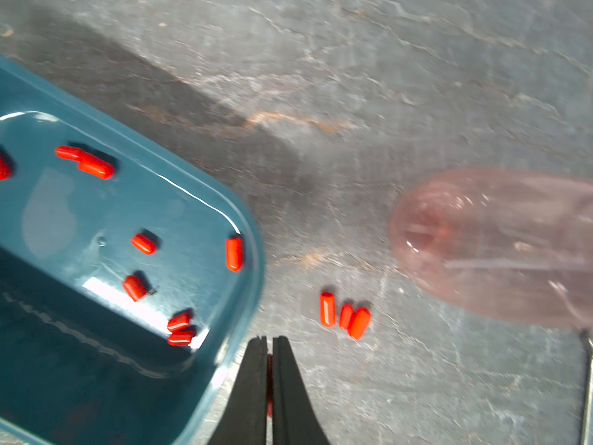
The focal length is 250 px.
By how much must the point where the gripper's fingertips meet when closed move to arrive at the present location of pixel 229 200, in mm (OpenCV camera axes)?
(-26, -59, 36)

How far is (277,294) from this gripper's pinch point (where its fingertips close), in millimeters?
107

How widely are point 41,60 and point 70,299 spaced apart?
176 mm

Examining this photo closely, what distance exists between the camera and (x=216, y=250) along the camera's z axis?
0.622ft

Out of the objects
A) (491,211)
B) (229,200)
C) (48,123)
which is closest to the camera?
(229,200)

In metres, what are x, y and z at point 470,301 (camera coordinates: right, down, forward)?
(0.141, 0.060, 0.223)

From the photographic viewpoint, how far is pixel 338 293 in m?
0.21

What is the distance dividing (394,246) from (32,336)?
0.949ft

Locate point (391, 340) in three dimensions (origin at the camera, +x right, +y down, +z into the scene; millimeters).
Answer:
(76, 90, 216)

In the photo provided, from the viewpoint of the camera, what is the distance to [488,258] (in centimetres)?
22.3

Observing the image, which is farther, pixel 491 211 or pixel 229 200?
pixel 491 211

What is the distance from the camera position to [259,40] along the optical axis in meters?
0.19

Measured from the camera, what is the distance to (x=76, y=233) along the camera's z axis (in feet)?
0.58

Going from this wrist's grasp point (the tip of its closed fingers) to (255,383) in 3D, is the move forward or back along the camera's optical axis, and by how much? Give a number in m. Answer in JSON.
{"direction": "back", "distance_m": 0.025}

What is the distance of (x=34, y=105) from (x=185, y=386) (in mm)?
227

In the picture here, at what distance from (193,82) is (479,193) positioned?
0.799ft

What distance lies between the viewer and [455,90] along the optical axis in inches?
8.40

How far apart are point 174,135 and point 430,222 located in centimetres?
21.4

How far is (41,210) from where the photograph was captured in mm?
171

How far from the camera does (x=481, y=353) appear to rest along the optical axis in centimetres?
22.7

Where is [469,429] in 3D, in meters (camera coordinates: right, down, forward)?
(0.141, 0.160, 0.229)

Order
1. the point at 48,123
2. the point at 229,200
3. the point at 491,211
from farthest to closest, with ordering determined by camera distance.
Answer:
the point at 491,211, the point at 48,123, the point at 229,200

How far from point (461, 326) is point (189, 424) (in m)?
0.21

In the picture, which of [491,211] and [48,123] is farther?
[491,211]

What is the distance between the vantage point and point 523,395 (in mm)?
233

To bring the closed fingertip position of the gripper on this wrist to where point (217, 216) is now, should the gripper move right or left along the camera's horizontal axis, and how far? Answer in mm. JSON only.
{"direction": "left", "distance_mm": 52}
